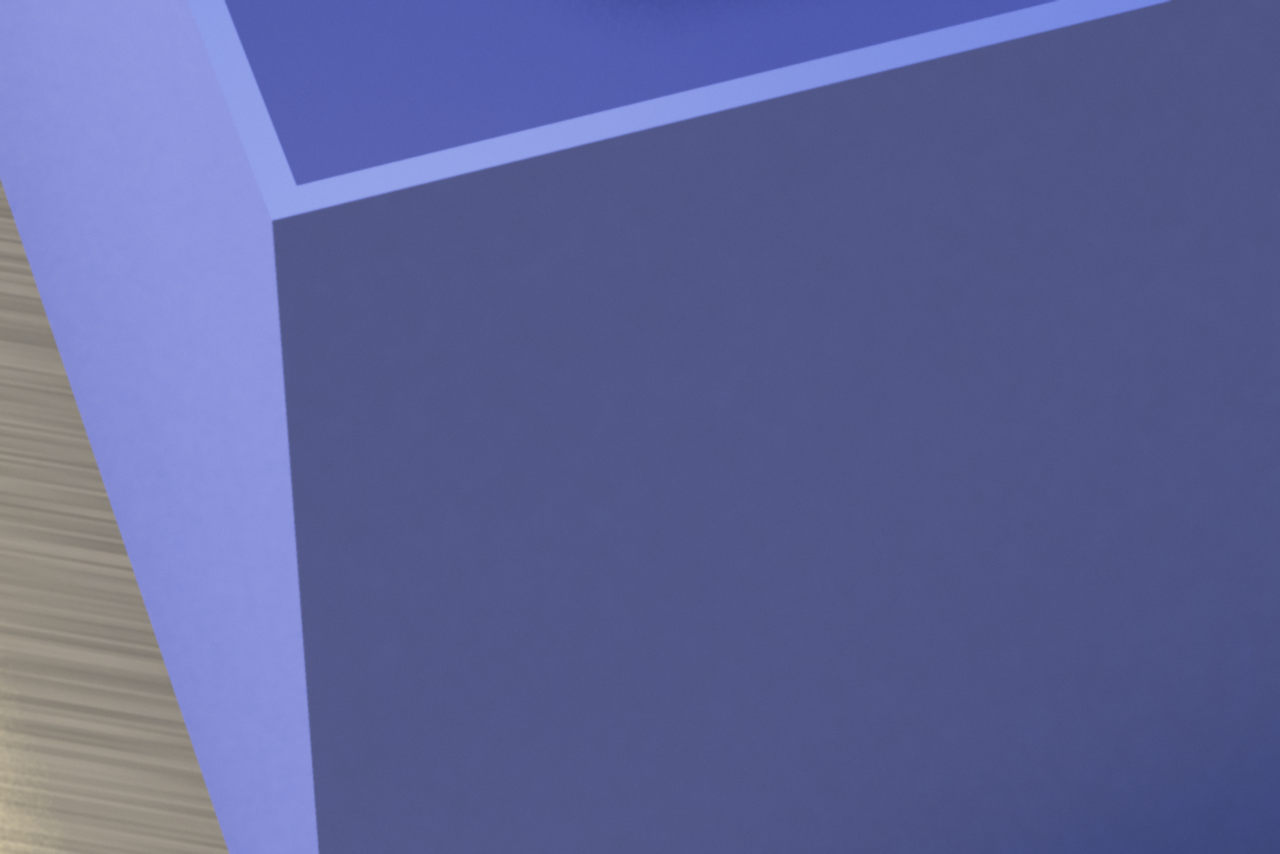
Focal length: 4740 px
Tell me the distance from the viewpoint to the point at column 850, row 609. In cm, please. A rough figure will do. Approximately 63 centimeters
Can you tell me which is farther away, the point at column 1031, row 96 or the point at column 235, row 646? The point at column 235, row 646
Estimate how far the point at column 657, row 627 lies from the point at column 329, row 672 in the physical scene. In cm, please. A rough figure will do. Approximately 5 centimeters
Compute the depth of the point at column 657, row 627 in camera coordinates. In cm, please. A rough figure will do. Approximately 62 centimeters
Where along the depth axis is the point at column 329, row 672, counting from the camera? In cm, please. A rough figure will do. Approximately 60 centimeters
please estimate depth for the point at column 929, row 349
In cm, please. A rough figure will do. Approximately 59 centimeters
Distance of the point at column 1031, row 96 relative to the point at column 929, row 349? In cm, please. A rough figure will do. Approximately 4 centimeters
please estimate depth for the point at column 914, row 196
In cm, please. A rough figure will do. Approximately 57 centimeters
